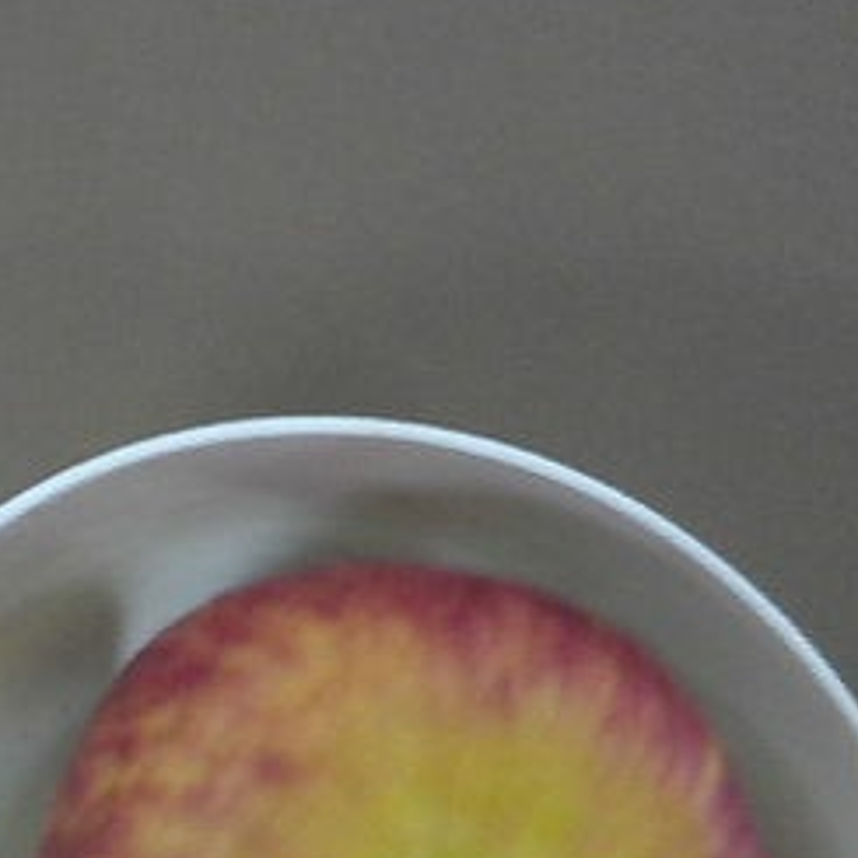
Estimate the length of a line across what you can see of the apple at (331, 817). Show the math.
Actual size ~ 7.3 cm
Opposite edges: (47, 817), (751, 817)
Apparent size = 751 - 47 = 704 px
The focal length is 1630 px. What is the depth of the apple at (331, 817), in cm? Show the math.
Depth = focal length * actual size / apparent size = 1630 * 7.3 / 704 = 16.9 cm
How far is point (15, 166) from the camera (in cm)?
20.7
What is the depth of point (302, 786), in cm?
16.3
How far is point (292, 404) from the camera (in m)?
0.20
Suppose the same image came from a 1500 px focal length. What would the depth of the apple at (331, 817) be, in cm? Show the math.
Depth = focal length * actual size / apparent size = 1500 * 7.3 / 704 = 15.6 cm
